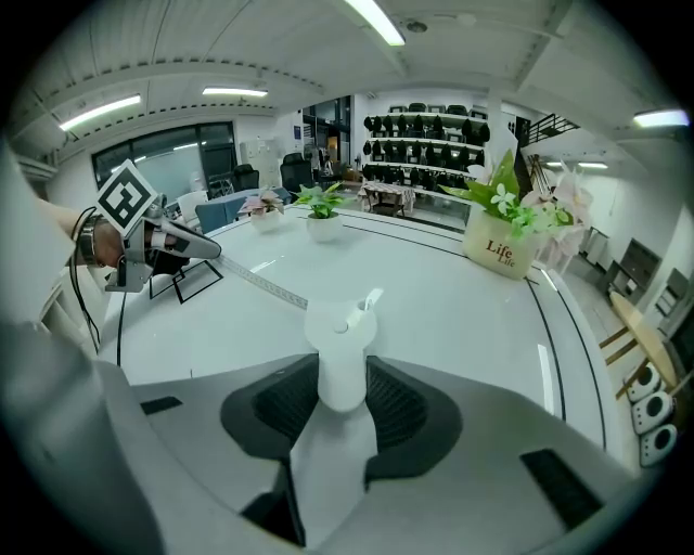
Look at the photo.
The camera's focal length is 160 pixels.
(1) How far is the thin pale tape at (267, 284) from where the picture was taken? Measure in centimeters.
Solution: About 19.1 centimeters.
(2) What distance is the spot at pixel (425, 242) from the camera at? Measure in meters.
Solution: About 0.285 meters from the camera.
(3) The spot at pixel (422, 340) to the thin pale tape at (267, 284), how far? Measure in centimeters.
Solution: The distance is about 18.0 centimeters.
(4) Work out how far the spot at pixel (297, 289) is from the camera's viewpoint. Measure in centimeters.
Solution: Roughly 18.4 centimeters.
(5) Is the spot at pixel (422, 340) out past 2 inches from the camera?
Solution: yes
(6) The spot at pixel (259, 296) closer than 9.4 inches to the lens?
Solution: yes
